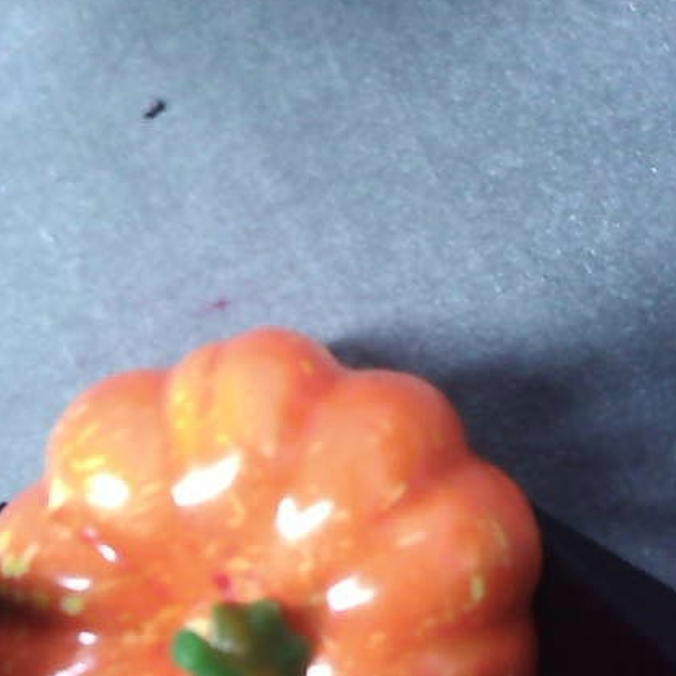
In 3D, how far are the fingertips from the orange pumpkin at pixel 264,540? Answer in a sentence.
The orange pumpkin at pixel 264,540 lies roughly 0.039m from the fingertips.
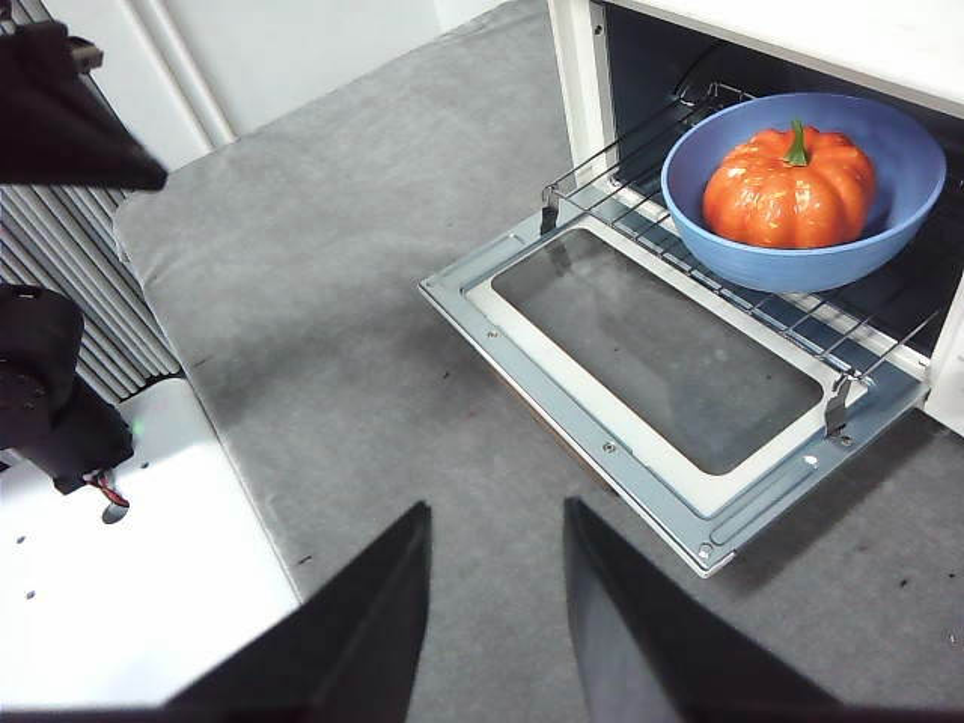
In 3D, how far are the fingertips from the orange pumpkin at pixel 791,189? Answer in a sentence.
The orange pumpkin at pixel 791,189 lies roughly 0.284m from the fingertips.
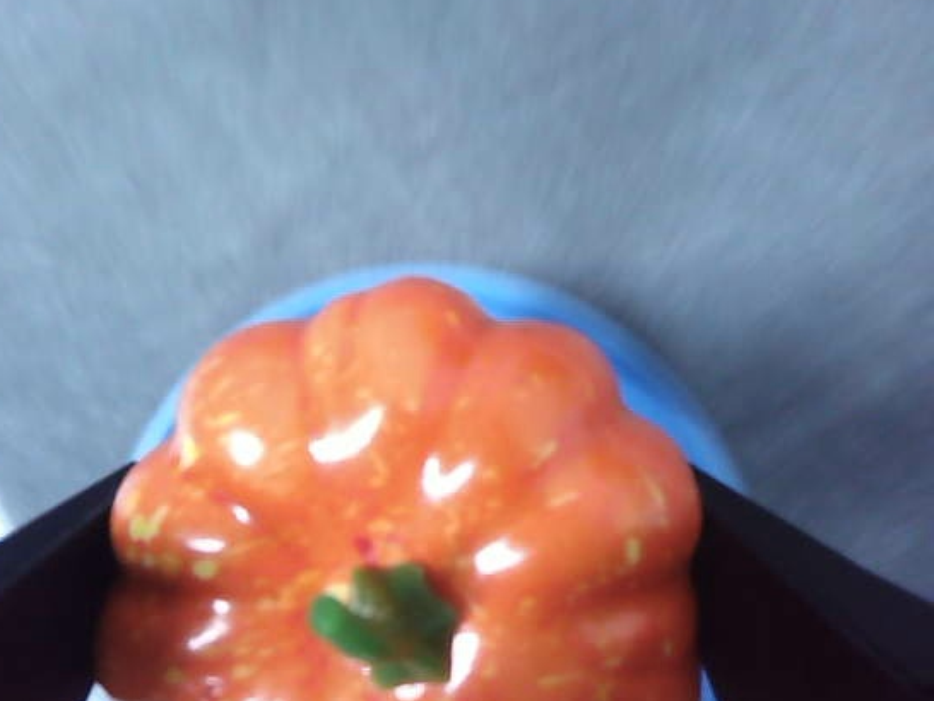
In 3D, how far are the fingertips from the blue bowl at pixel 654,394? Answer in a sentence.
The blue bowl at pixel 654,394 lies roughly 0.103m from the fingertips.
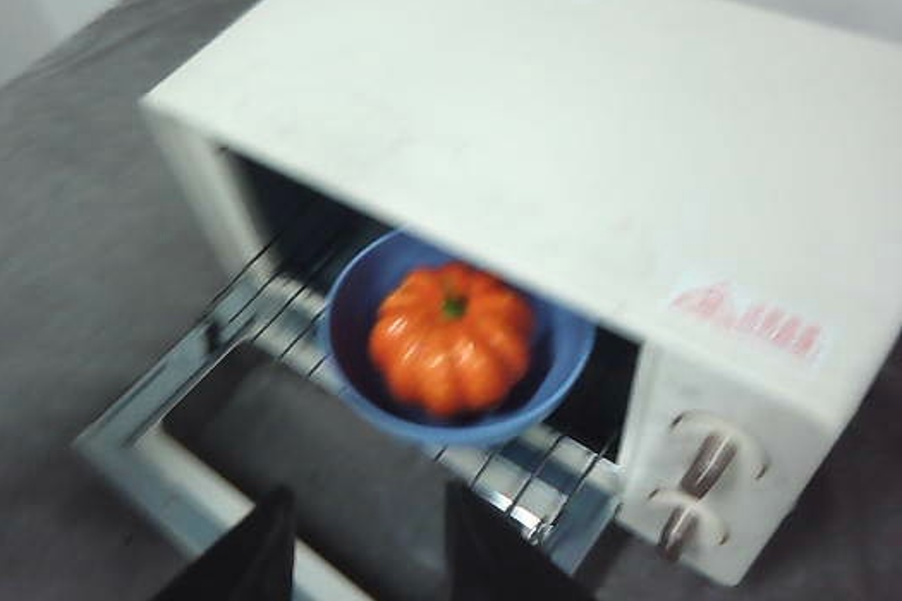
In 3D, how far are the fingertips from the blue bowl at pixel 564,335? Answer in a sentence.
The blue bowl at pixel 564,335 lies roughly 0.273m from the fingertips.
